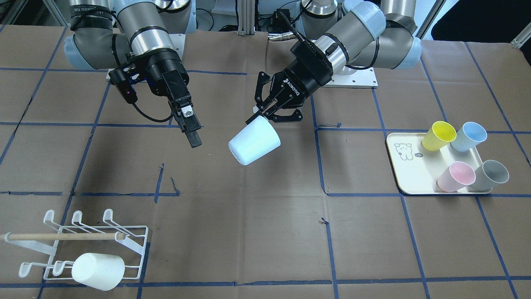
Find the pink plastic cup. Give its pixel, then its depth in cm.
(459, 175), 87.6 cm
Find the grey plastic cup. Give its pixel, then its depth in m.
(492, 172), 0.876 m
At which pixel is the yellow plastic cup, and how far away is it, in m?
(442, 133), 0.938 m
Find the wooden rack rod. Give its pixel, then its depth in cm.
(116, 235), 60.7 cm
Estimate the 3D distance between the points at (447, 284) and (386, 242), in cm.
17.7
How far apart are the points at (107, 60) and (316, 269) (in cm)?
71.3
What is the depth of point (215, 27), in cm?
226.9
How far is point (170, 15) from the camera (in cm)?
90.1
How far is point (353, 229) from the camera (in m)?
0.82
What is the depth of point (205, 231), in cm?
79.6
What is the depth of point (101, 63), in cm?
64.2
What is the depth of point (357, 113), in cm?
103.1
